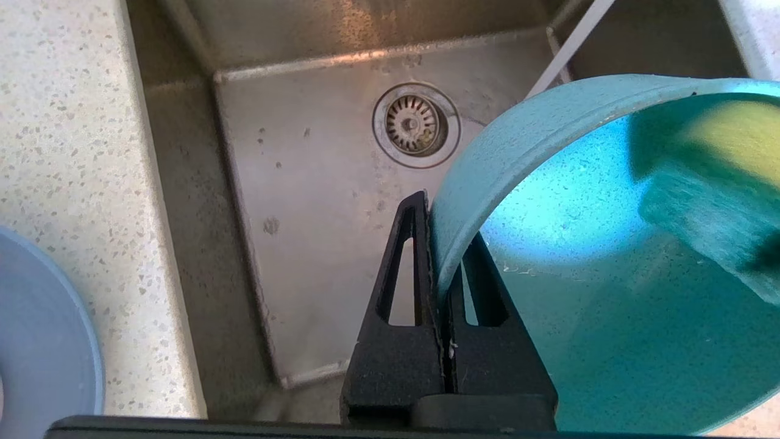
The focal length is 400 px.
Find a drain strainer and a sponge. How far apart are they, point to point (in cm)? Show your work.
Drain strainer: pixel (415, 116), depth ≈ 48.8 cm
Sponge: pixel (710, 200), depth ≈ 13.1 cm
Gap in the image plane ≈ 14.6 cm
Depth gap = 48.8 - 13.1 = 35.7 cm
Distance = sqrt(gap in the image plane^2 + depth gap^2) = sqrt(14.6^2 + 35.7^2) = 38.6 cm
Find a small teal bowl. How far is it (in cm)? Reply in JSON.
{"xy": [654, 331], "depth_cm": 14.3}
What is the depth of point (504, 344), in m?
0.079
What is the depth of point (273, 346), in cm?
41.5
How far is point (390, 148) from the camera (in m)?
0.485
